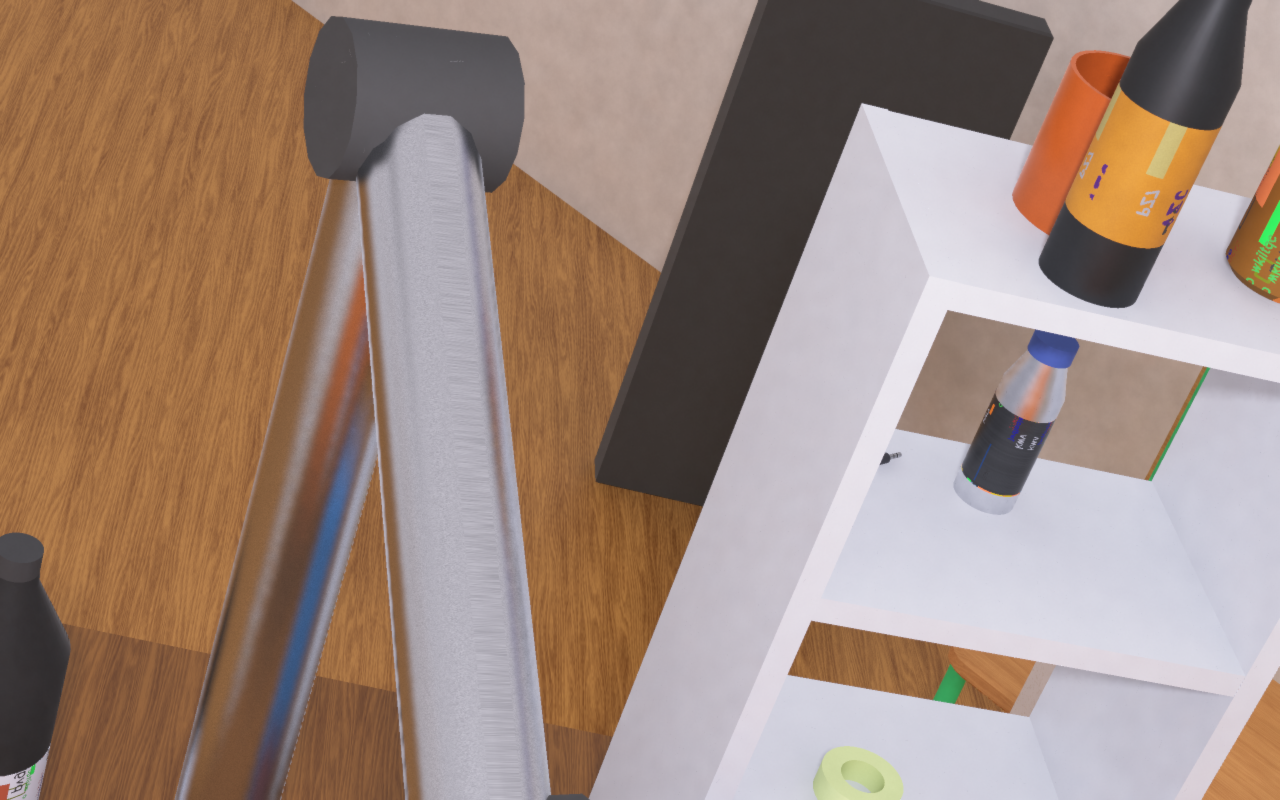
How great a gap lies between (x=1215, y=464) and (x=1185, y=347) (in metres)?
0.258

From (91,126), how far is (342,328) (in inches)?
129.66

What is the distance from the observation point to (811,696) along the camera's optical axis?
164.2cm

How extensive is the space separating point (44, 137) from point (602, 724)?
171.3cm

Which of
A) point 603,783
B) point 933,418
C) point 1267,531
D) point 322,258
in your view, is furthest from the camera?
point 933,418

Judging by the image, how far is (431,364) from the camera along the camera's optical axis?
1064 mm

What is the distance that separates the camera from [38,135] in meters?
4.245

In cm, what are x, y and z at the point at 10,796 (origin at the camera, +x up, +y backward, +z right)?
(-26.0, -147.8, -41.3)

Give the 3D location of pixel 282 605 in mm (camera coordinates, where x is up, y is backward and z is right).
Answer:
(-118, -1296, -206)

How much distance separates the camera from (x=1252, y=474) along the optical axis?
4.773ft

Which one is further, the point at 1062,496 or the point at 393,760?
the point at 393,760

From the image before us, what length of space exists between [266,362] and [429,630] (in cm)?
289.5

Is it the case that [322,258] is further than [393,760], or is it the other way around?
[393,760]

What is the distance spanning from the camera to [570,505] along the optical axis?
3.765 m

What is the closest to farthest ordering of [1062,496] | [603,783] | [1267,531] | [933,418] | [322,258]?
1. [322,258]
2. [1267,531]
3. [1062,496]
4. [603,783]
5. [933,418]

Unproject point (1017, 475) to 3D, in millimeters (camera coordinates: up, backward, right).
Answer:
(-49, -1469, 246)

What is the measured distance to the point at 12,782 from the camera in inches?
57.91

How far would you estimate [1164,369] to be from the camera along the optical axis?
3.838 m

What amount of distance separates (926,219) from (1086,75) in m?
0.147

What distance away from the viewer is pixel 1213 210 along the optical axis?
1426 millimetres

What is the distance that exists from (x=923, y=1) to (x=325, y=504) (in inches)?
90.54

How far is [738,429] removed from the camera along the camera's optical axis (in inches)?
59.67

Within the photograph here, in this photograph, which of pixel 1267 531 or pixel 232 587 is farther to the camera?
pixel 1267 531
